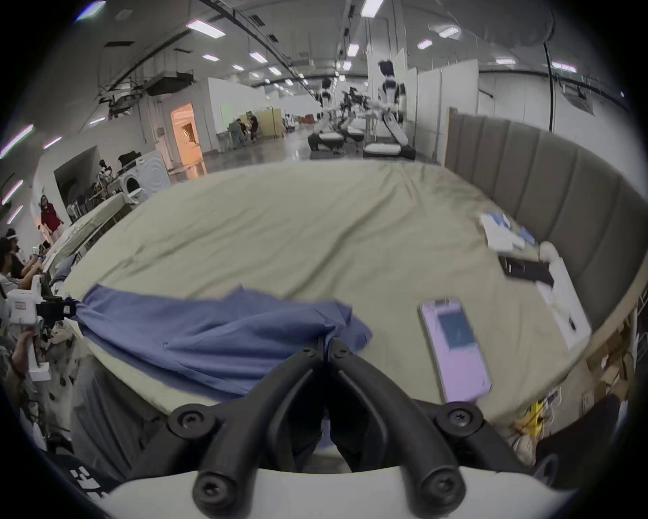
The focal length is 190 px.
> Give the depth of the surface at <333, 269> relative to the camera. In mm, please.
About 315 mm.
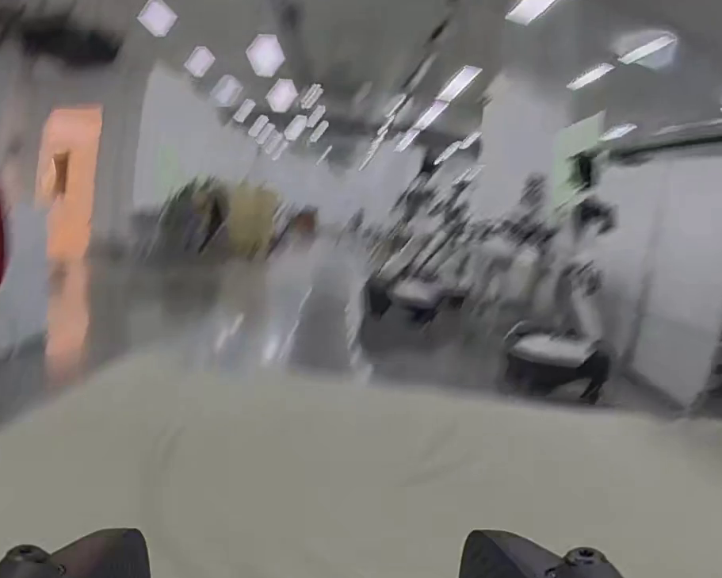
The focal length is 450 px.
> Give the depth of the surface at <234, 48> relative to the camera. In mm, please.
About 7382 mm.
